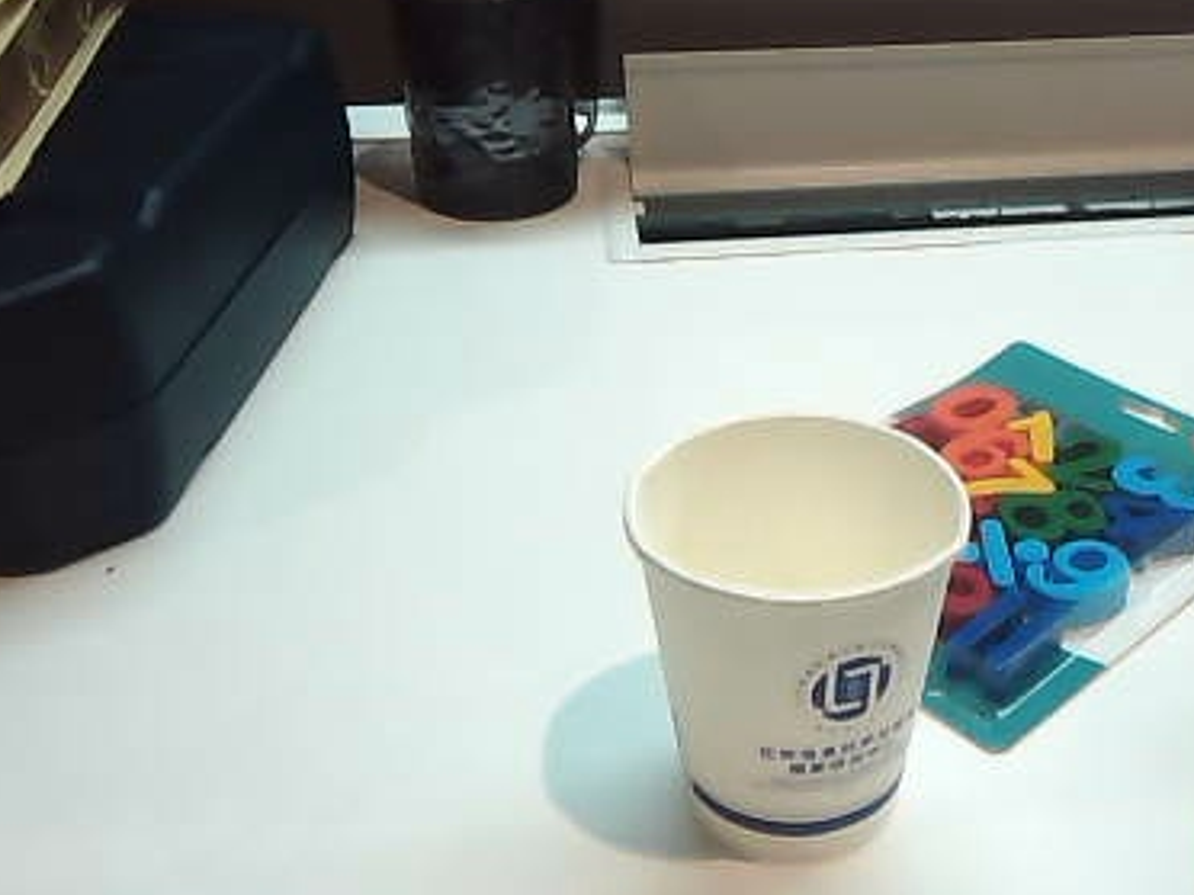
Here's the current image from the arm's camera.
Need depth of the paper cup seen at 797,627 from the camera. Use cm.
about 29.2 centimetres
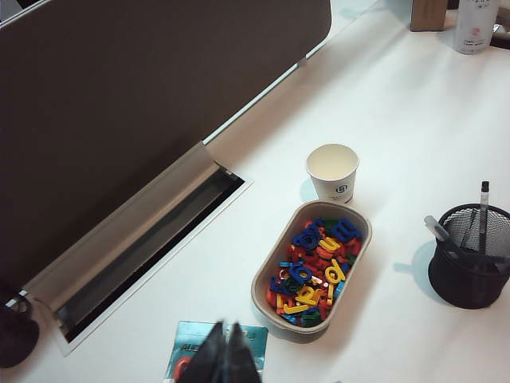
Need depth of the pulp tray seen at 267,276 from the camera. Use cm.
about 48.8 centimetres
